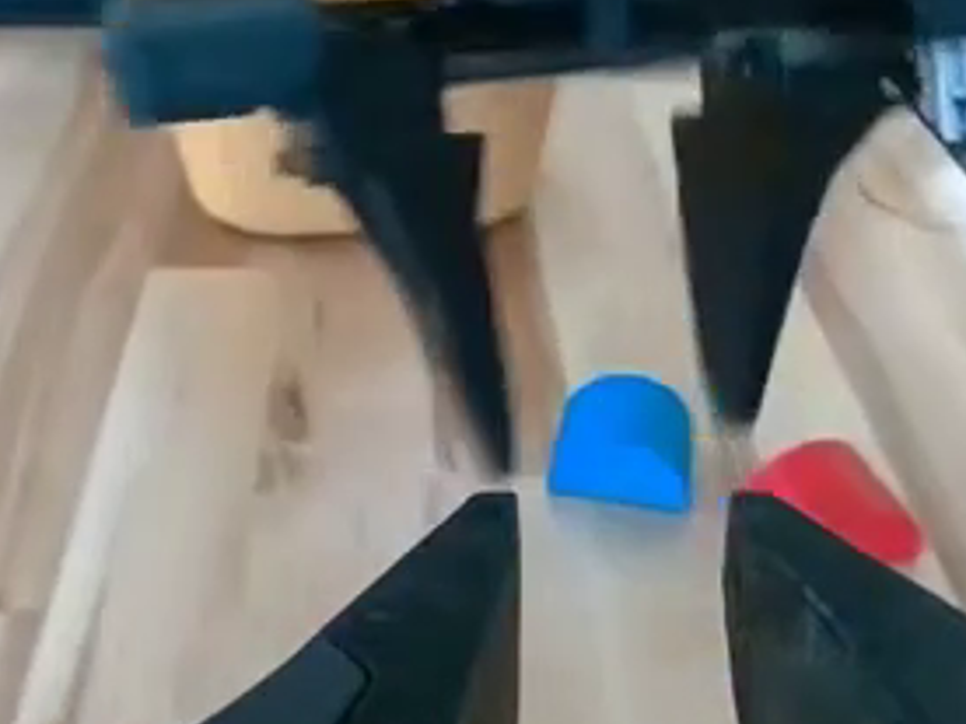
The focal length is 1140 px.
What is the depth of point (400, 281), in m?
0.21
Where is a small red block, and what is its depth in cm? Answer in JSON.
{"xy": [820, 477], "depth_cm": 28.5}
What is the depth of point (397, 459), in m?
0.31
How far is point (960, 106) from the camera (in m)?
0.49
